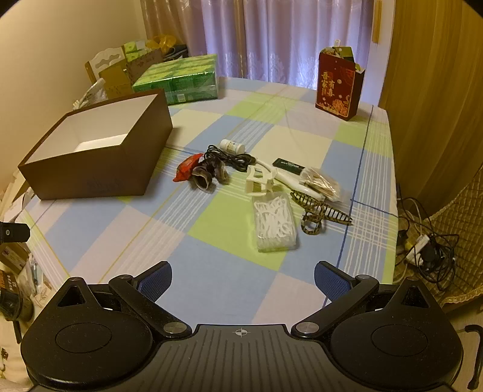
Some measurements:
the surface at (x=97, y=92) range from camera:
39.6 inches
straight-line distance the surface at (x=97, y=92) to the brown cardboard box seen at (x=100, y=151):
43.2 inches
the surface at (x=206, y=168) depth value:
15.3 inches
